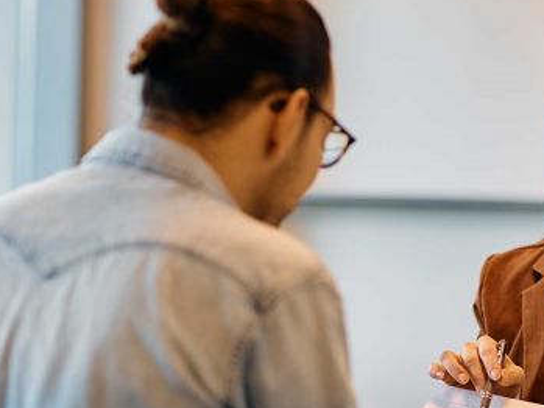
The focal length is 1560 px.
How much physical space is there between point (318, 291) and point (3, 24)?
2.91 metres

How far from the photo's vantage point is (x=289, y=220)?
12.9ft

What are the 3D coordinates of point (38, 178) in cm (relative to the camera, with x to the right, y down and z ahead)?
(-59, -6, 400)

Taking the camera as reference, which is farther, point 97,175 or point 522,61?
point 522,61

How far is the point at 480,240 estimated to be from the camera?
3782mm

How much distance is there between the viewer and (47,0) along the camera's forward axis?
4001mm

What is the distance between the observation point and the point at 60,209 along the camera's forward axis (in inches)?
53.6

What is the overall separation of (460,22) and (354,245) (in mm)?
615

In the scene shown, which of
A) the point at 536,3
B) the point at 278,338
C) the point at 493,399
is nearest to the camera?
the point at 278,338

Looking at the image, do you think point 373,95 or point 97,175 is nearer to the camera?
point 97,175

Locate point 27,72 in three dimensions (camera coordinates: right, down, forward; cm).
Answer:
(-63, -34, 406)

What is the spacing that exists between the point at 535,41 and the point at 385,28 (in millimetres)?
370

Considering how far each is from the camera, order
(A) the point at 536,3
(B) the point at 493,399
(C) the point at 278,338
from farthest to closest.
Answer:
(A) the point at 536,3 → (B) the point at 493,399 → (C) the point at 278,338

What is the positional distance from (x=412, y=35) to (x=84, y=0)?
84 cm

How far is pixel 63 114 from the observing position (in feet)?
13.1

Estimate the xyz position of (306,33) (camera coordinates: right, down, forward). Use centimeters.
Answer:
(3, -15, 139)

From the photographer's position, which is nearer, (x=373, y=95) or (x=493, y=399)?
(x=493, y=399)

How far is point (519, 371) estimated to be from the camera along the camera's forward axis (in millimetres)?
2068

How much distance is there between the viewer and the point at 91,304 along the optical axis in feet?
4.22

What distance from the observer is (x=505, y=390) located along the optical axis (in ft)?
7.09

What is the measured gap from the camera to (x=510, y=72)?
368cm

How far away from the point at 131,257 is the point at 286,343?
0.15 metres

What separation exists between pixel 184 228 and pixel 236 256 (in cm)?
5
